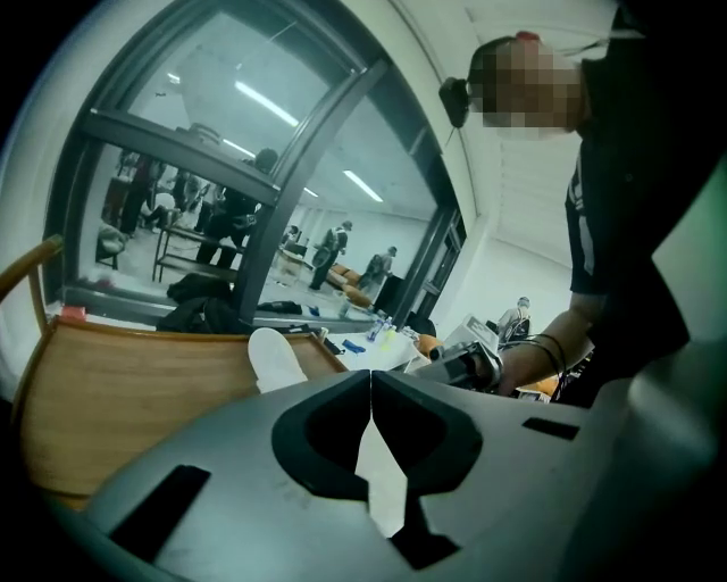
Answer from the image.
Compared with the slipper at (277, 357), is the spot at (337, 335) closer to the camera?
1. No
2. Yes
1.
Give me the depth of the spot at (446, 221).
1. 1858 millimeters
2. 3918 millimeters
1.
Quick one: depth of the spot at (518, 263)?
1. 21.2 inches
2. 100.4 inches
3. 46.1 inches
2.
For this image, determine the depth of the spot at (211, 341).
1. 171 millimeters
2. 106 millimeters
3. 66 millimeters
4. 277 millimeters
4.
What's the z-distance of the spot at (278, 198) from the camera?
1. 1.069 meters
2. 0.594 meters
2.
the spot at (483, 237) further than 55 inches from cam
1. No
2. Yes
2.
